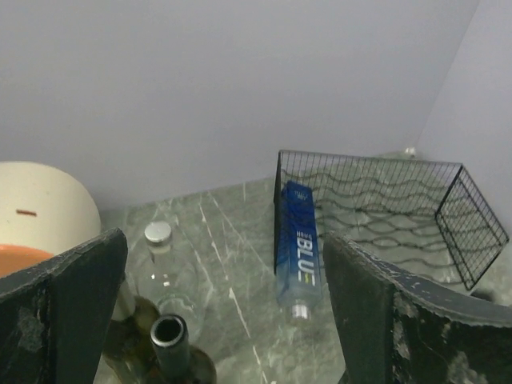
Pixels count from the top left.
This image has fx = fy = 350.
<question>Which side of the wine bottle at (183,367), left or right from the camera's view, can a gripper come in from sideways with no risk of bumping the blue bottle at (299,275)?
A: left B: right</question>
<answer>A</answer>
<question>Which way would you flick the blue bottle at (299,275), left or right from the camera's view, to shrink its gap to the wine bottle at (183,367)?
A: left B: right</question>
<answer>A</answer>
